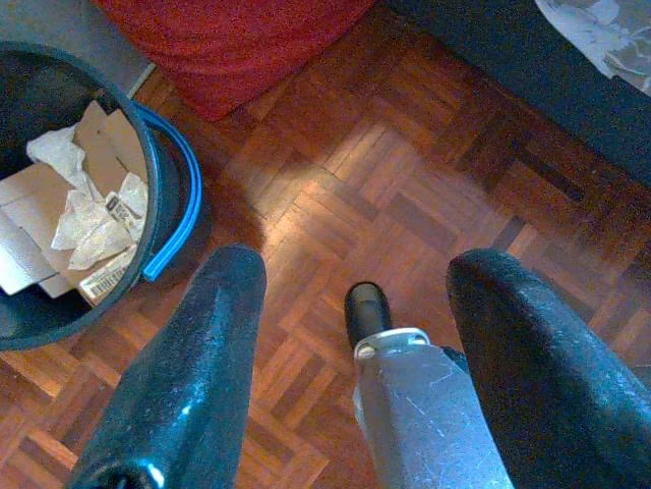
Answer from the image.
Find which of point (x=244, y=166) and point (x=570, y=399) lies farther from the camera.
A) point (x=570, y=399)
B) point (x=244, y=166)
B) point (x=244, y=166)
i need the depth for point (x=287, y=431)
A) 26 inches
B) 43 inches
C) 73 inches
D) 124 inches
A) 26 inches
From the camera, how far is point (x=346, y=283)?
A) 37 inches
B) 76 inches
C) 53 inches
D) 26 inches
D) 26 inches
